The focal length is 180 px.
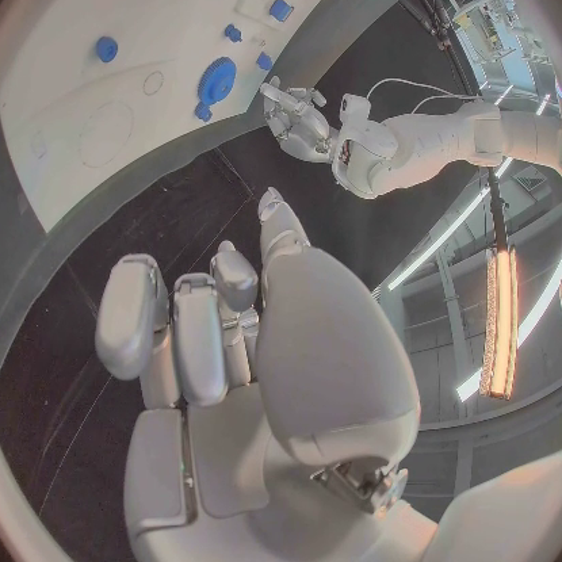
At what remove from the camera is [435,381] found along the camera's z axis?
75.47 inches

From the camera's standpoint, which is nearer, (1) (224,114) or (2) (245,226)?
(1) (224,114)

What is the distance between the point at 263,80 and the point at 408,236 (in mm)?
1217

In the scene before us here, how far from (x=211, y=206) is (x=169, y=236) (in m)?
0.23

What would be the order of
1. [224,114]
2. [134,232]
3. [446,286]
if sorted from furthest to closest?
[446,286] → [134,232] → [224,114]

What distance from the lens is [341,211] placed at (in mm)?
1011

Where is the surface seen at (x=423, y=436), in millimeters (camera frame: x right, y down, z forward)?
(1300, 1167, 1151)

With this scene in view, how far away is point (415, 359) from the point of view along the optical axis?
2340mm

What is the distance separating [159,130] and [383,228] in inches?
47.78

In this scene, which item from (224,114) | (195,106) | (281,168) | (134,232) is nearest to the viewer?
(195,106)

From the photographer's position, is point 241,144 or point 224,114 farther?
point 241,144

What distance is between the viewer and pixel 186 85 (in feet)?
0.50

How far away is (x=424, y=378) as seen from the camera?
207.4 cm

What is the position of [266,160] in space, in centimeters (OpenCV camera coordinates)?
(-7.7, -49.7, 85.9)

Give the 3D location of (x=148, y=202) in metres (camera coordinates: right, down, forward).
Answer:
(-0.520, -0.241, 0.577)

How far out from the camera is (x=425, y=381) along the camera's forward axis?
6.681 ft

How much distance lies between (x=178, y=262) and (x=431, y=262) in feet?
11.65

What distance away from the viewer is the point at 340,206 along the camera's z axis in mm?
995

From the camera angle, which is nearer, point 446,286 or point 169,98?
point 169,98

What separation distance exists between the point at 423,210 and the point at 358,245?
51.3 cm

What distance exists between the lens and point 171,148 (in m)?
0.23

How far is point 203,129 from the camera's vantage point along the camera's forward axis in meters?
0.27

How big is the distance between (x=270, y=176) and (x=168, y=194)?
1.680 ft
